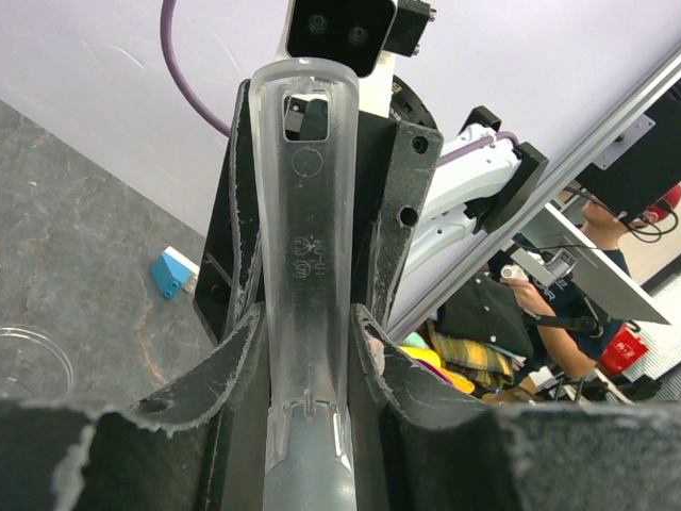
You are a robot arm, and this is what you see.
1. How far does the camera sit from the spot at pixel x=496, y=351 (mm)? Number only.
1072
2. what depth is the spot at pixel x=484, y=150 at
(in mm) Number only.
452
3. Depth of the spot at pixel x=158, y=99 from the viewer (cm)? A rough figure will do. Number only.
71
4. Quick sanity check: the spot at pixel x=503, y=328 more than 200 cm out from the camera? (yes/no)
No
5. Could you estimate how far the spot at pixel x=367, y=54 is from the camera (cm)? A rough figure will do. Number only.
21
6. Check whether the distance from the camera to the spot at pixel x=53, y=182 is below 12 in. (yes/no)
No
